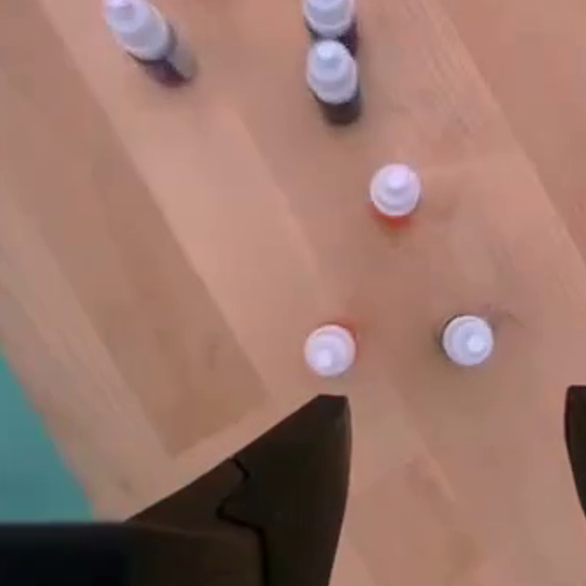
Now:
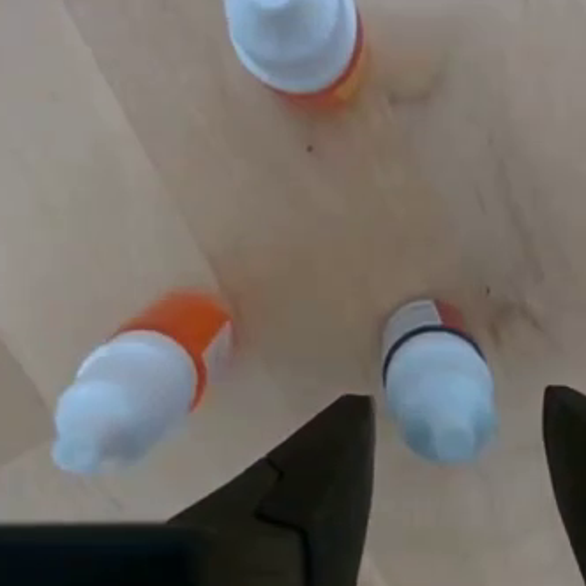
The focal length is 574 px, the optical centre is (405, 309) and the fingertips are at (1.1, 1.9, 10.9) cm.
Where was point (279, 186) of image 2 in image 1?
[381, 262]
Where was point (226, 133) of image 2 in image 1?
[355, 238]
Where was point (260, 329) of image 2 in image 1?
[374, 333]
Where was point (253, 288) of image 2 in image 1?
[369, 315]
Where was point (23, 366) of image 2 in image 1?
[250, 360]
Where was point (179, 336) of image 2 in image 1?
[345, 329]
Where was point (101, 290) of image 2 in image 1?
[292, 318]
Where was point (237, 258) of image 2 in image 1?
[359, 300]
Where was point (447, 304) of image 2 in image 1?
[470, 314]
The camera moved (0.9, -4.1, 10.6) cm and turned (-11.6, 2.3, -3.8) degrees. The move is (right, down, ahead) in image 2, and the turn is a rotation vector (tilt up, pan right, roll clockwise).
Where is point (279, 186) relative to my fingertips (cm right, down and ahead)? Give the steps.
Same point in image 1: (381, 262)
Lens distortion: small
Without the rotation = (381, 262) rotated by (11.6, -2.3, 3.8) degrees = (364, 139)
Shift in x = 364 - 279 = 85 px
Pixels from centre = 364 - 405 = -41 px
Depth = (focal length * move right - pixels from centre * move ahead) / shift = (574 * 0.9 - (-41) * 10.6) / 85 = (516.6 - (-434.6)) / 85 = 951.2 / 85 = 11.2 cm
Right of the camera = (x - centre x) * depth / focal length = (279 - 405) * 11.2 / 574 = -2.5 cm
Down from the camera = (y - centre y) * depth / focal length = (186 - 309) * 11.2 / 574 = -2.4 cm
Offset = (right, down, depth) - fingertips = (-2.5, -2.4, 11.2) - (1.1, 1.9, 10.9) = (-3.6, -4.3, 0.3) cm
Is that point where the fingertips would close? no
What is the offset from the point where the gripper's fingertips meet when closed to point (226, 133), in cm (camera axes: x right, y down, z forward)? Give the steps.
Same point in image 1: (355, 238)
Lens distortion: small
Without the rotation = (355, 238) rotated by (11.6, -2.3, 3.8) degrees = (338, 111)
Shift in x = 338 - 226 = 112 px
Pixels from centre = 338 - 405 = -67 px
Depth = (focal length * move right - pixels from centre * move ahead) / shift = (574 * 0.9 - (-67) * 10.6) / 112 = (516.6 - (-710.2)) / 112 = 1226.8 / 112 = 11.0 cm
Right of the camera = (x - centre x) * depth / focal length = (226 - 405) * 11.0 / 574 = -3.4 cm
Down from the camera = (y - centre y) * depth / focal length = (133 - 309) * 11.0 / 574 = -3.4 cm
Offset = (right, down, depth) - fingertips = (-3.4, -3.4, 11.0) - (1.1, 1.9, 10.9) = (-4.5, -5.3, 0.1) cm
Is that point where the fingertips would close? no
